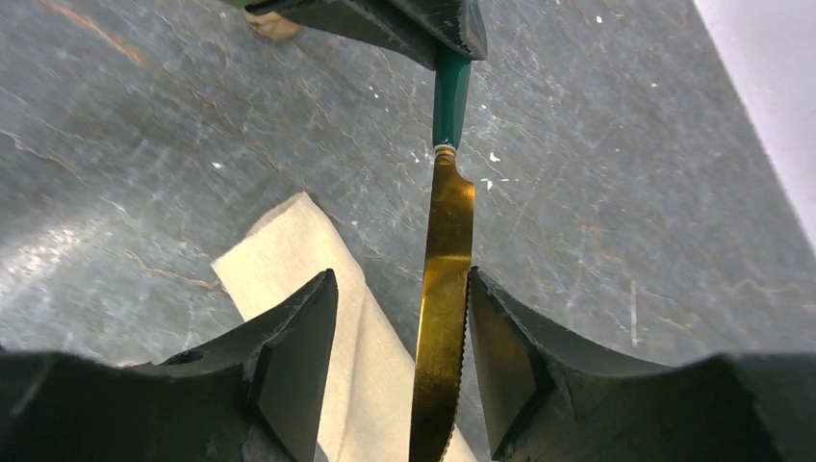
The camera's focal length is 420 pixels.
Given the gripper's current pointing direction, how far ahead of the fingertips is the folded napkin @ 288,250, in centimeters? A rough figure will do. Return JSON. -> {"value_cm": 8}
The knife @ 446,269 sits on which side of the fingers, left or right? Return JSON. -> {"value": "right"}
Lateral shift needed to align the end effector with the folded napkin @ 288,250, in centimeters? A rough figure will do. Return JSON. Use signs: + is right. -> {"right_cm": -8}
